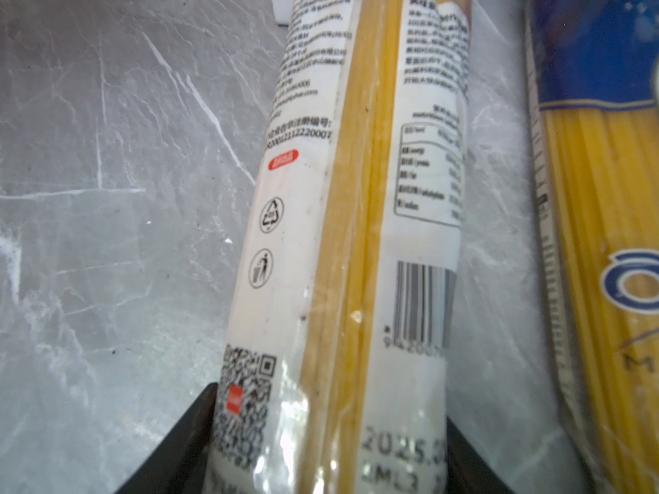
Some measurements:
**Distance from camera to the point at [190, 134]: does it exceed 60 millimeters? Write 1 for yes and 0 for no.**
1

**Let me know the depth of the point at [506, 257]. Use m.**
0.116 meters

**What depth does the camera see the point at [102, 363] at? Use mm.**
104 millimeters

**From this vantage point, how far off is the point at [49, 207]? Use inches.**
4.7 inches

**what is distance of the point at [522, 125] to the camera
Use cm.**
13.2 centimeters

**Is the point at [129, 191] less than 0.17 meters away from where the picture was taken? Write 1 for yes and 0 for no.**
1

